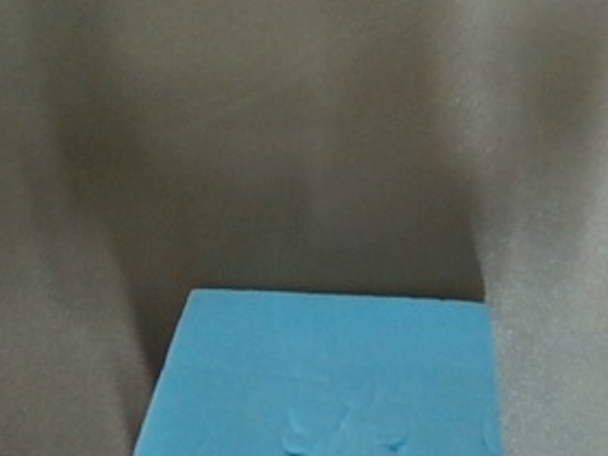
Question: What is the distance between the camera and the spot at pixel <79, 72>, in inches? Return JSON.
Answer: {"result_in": 6.0}

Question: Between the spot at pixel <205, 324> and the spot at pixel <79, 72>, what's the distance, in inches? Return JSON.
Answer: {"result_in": 2.0}

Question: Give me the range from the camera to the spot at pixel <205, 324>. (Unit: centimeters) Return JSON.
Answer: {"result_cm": 15.9}

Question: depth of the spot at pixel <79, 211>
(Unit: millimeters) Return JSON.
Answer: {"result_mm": 165}

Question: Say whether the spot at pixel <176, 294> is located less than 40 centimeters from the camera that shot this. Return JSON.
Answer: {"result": true}

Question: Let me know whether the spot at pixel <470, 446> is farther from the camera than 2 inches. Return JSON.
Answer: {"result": true}

